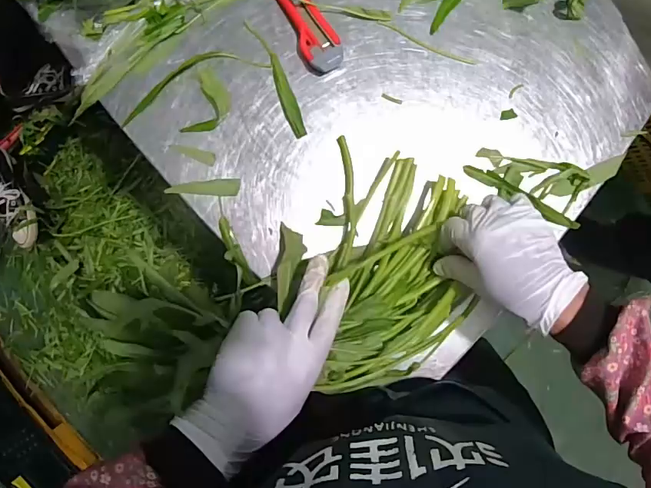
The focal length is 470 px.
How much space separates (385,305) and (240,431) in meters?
0.166

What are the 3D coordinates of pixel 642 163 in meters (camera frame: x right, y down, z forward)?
(0.716, -0.180, 0.889)

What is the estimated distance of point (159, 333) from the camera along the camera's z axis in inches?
12.82

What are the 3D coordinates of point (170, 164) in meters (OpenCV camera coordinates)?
(-0.158, -0.077, 0.454)

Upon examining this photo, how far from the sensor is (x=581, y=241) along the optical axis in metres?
1.160

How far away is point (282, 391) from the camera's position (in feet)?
1.123

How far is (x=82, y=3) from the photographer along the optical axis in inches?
17.01

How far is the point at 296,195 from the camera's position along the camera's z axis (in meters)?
0.457

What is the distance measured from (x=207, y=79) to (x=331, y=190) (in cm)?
17.3

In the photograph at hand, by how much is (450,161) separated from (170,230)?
73.3cm

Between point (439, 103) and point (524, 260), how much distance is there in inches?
8.21

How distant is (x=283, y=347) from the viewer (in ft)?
1.171

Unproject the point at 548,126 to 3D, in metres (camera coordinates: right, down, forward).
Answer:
(0.242, -0.130, 0.468)

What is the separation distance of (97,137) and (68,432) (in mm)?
759

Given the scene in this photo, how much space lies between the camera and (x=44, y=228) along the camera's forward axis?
93.5 centimetres

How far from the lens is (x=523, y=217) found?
35.5cm

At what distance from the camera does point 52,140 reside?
1031mm

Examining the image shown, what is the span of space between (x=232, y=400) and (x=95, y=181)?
900 millimetres
